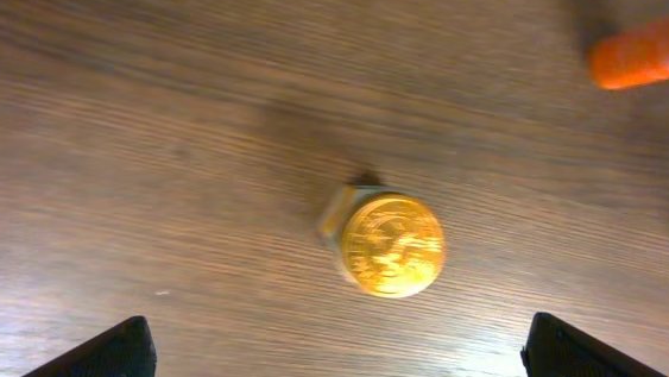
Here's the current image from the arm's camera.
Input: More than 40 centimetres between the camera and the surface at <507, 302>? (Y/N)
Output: N
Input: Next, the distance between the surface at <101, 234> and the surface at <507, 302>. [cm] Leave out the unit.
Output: 20.7
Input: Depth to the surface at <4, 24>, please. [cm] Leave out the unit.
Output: 16.7
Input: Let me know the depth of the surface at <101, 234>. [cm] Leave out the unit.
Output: 17.7
